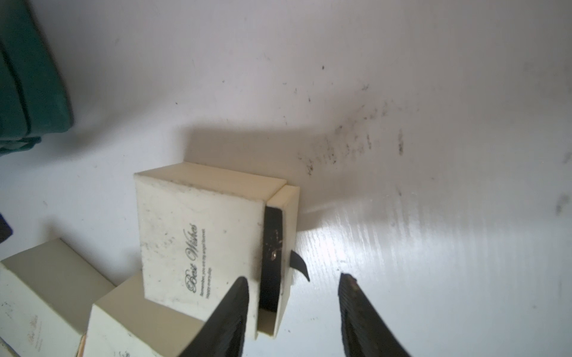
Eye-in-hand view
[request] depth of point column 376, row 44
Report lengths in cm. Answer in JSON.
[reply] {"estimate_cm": 10.1}
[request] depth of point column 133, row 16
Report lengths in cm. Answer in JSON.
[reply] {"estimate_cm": 12.6}
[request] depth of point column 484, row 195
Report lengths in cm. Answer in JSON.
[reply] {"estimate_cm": 10.3}
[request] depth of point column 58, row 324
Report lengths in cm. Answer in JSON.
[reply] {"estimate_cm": 15.6}
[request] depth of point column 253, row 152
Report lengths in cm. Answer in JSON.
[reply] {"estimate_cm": 12.6}
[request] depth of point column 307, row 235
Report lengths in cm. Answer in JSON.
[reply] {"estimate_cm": 13.0}
